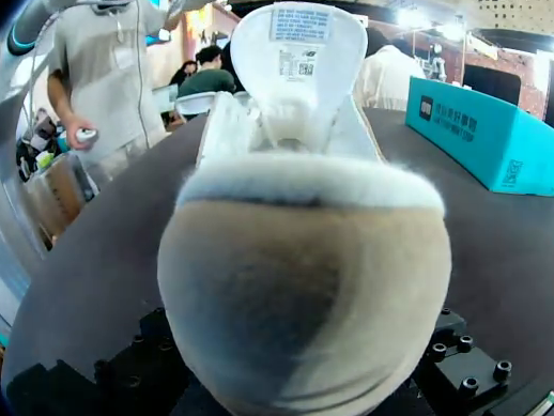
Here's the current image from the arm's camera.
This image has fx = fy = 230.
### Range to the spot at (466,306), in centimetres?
10.8

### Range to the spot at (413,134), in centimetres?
43.6

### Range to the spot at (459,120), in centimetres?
28.2

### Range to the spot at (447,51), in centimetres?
290.3

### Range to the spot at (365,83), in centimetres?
90.8

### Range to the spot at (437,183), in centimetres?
24.9

